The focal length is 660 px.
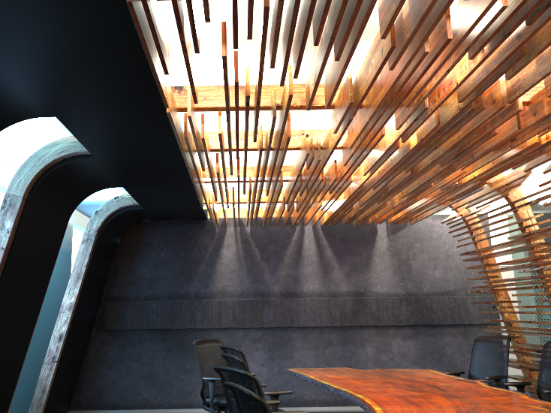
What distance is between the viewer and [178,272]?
11086 mm

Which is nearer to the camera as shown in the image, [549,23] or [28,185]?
[549,23]

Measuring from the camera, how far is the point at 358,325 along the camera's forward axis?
437 inches

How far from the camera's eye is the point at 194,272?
11.1 meters

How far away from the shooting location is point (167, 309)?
10965 mm

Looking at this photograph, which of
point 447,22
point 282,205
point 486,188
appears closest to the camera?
point 447,22

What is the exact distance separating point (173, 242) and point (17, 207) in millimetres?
5062

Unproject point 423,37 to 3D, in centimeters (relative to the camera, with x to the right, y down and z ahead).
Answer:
(76, -88, 339)

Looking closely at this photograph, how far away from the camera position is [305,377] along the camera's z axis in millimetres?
7828

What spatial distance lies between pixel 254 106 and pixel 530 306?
5013 millimetres

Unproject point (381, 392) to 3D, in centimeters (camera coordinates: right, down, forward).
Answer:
(97, 170, 639)

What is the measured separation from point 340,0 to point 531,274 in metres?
8.70

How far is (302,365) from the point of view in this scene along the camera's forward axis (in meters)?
11.0

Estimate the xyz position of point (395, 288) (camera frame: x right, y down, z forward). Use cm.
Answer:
(198, 133, 1124)

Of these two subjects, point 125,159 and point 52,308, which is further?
point 52,308

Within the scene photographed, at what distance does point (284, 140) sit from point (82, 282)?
16.2ft

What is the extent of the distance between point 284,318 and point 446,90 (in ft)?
23.7

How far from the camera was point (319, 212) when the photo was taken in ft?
33.5

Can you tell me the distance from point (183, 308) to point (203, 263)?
80 centimetres

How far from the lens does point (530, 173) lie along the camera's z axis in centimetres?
729

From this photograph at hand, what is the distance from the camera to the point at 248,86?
4211 mm

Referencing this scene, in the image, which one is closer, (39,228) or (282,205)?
(39,228)

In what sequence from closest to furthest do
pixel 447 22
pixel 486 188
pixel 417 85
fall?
1. pixel 447 22
2. pixel 417 85
3. pixel 486 188
